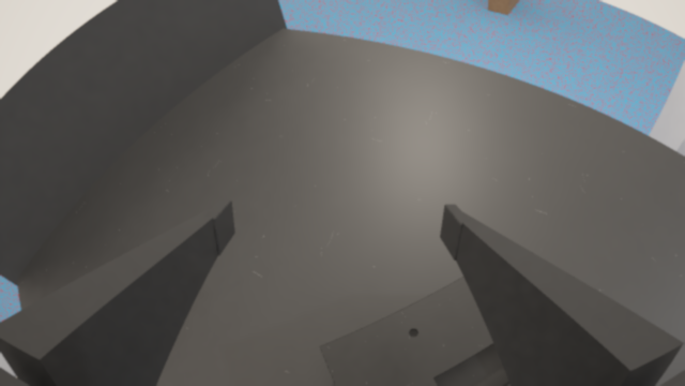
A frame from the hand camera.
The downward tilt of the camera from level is 51°.
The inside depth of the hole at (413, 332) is 0.4 cm.
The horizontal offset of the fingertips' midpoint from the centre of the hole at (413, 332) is 5.2 cm.
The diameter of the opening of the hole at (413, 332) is 0.6 cm.
